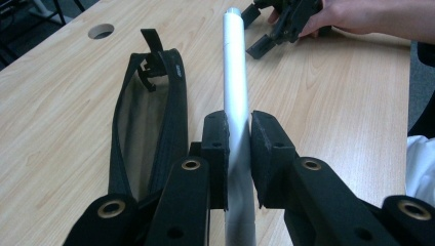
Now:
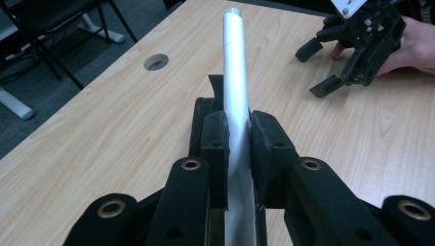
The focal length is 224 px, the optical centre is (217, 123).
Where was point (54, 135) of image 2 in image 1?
out of view
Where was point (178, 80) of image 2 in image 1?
[122, 47]
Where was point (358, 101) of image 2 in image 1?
[290, 61]
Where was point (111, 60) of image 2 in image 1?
hidden
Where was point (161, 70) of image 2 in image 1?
[106, 38]
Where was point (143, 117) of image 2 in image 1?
[84, 81]
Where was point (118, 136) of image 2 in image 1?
[57, 100]
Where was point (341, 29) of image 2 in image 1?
out of view
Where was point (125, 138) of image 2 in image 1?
[64, 102]
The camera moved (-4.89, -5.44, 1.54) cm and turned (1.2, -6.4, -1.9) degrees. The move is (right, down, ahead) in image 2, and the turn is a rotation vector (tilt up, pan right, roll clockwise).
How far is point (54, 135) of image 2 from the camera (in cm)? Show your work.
In image 1: out of view, so can't triangulate
Depth ~ 35.7 cm
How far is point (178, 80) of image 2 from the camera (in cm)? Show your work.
In image 1: (122, 47)
Lens distortion: small
Without the rotation = (122, 47) rotated by (-1.2, 6.4, 1.9) degrees = (153, 52)
Parallax in y = 52 - 80 = -28 px
Pixels from centre = 52 - 123 = -71 px
Depth = (focal length * move down - pixels from centre * move ahead) / parallax = (224 * (-5.44) - (-71) * 1.54) / (-28) = (-1218.56 - (-109.34)) / (-28) = -1109.22 / (-28) = 39.6 cm
